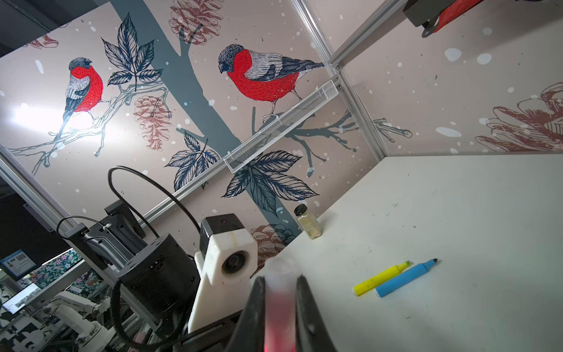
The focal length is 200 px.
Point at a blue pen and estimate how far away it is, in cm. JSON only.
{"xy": [419, 269], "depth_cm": 35.4}
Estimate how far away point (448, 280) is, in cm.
32.1
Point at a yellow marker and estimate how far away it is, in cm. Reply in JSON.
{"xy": [360, 289], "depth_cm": 39.2}
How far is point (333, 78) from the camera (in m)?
0.77
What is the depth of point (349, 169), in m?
0.84
